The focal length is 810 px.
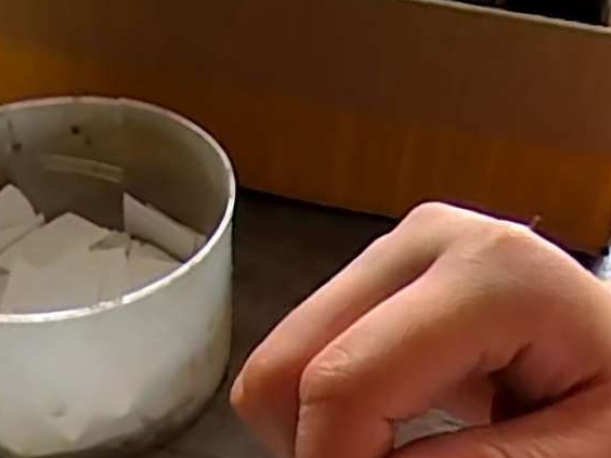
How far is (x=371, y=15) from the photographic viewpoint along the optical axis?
0.330 meters

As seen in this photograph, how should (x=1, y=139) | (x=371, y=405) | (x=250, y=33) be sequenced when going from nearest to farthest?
(x=371, y=405) < (x=1, y=139) < (x=250, y=33)

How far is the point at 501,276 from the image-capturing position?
15.0cm

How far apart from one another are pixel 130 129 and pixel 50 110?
0.030m

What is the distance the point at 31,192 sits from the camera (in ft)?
1.088

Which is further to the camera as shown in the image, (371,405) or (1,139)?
(1,139)

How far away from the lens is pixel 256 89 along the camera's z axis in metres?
0.370

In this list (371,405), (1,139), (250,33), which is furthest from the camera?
(250,33)

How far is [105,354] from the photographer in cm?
25.0

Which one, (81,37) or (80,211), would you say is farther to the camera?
(81,37)

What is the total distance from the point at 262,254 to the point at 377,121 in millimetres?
79

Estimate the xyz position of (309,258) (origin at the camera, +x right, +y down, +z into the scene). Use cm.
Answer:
(0.2, 1.3, 36.8)

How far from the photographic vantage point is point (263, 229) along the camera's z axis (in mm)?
381

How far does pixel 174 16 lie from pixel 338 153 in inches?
3.70

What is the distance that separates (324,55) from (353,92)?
2.0cm

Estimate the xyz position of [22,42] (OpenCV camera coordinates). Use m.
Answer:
(-0.133, -0.087, 0.388)

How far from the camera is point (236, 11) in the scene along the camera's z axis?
13.62 inches

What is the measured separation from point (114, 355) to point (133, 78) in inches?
6.87

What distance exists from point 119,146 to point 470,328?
0.214 metres

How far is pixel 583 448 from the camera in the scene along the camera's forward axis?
0.149 metres

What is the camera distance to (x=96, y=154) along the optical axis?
12.92 inches

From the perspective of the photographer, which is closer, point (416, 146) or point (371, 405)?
point (371, 405)

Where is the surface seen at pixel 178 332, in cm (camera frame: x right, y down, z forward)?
(-4.1, 3.3, 26.1)
